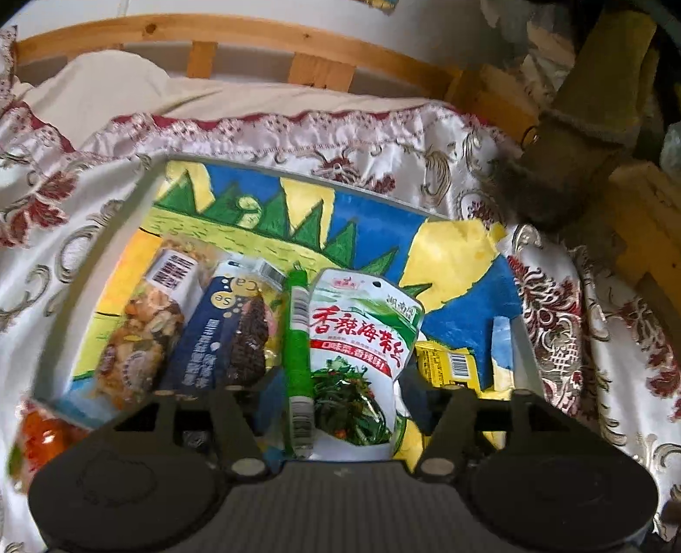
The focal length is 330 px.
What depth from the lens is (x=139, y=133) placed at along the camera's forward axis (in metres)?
0.345

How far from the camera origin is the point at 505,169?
0.341m

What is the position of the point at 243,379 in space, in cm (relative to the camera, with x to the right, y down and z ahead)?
(-5.5, 5.7, 16.8)

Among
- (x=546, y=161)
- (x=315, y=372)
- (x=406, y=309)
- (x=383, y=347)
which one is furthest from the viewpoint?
(x=546, y=161)

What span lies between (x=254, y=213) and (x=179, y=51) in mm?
427

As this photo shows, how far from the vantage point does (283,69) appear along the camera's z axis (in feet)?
1.668

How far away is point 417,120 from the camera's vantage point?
0.477m

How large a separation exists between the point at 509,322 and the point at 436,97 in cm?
55.2

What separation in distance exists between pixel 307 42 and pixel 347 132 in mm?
225

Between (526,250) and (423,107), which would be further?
(423,107)

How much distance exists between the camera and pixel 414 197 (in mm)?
394

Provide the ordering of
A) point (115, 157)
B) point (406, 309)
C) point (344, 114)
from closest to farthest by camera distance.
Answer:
1. point (406, 309)
2. point (115, 157)
3. point (344, 114)

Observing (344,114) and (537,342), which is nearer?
(537,342)

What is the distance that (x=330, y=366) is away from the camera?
0.199 meters

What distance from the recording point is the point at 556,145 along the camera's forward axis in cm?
28.3

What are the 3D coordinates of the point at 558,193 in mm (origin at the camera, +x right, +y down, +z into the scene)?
(258, -102, 310)

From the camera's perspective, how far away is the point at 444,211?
0.385 metres

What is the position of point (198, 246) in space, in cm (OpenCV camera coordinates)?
(-10.7, -2.4, 22.6)

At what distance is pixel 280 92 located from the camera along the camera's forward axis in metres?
0.465

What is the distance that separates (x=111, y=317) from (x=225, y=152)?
0.977 ft

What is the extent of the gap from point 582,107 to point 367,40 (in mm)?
460

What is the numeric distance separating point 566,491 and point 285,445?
0.148 metres

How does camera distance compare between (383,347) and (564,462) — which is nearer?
(564,462)
